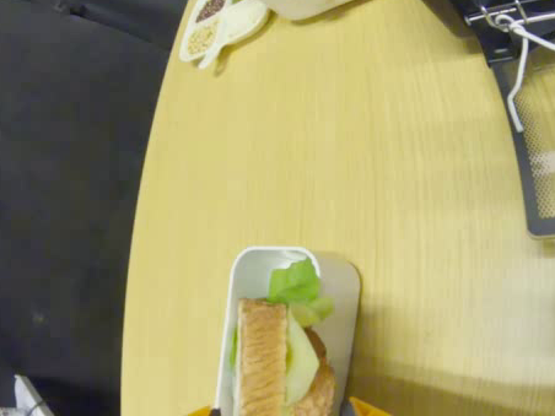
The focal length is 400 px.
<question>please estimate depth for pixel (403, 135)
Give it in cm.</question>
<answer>25.6</answer>
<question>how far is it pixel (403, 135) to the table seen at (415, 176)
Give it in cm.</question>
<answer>3.6</answer>
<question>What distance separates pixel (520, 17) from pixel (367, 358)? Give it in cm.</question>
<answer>25.9</answer>
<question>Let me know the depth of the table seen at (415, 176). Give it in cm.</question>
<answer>24.2</answer>
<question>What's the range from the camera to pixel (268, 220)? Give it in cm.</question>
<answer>31.3</answer>
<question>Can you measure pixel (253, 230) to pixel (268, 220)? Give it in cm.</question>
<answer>1.7</answer>
